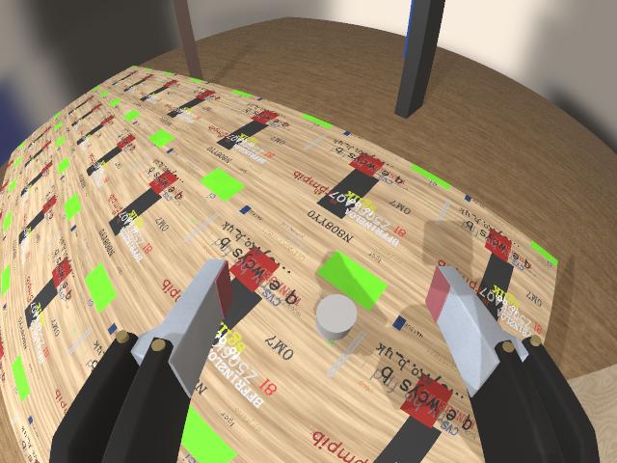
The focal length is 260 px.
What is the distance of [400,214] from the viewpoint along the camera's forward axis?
0.264 m

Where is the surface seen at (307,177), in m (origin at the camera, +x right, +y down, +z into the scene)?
(-0.002, -0.063, 0.298)

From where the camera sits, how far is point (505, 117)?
5.559 feet

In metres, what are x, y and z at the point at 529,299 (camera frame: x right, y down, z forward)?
(0.235, 0.072, 0.199)

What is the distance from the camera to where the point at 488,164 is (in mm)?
1266

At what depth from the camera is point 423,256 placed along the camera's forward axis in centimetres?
23.5

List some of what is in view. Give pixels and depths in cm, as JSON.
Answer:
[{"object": "cap", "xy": [335, 316], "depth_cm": 17.6}]

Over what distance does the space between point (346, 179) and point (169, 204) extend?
0.697ft

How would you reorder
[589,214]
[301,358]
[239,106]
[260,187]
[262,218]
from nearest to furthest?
[301,358]
[262,218]
[260,187]
[239,106]
[589,214]

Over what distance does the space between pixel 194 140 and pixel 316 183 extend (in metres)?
0.212

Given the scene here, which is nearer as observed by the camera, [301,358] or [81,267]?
[301,358]

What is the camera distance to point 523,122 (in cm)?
169.3

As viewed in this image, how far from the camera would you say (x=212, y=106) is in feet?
1.373

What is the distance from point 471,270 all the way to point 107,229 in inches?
16.56

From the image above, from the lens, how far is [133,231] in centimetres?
25.7

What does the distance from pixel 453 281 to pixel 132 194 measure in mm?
364

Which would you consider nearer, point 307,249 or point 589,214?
point 307,249

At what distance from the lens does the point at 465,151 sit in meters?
1.324
